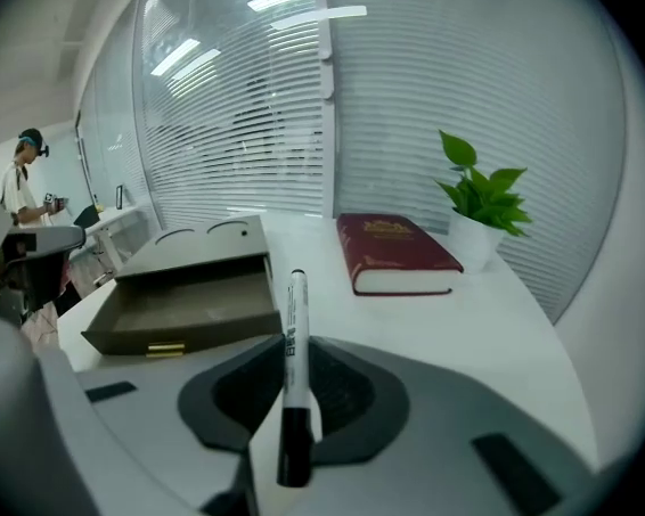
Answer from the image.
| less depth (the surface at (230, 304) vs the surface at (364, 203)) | the surface at (230, 304) |
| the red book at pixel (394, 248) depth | 251 mm |
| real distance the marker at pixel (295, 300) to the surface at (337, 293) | 122 mm |
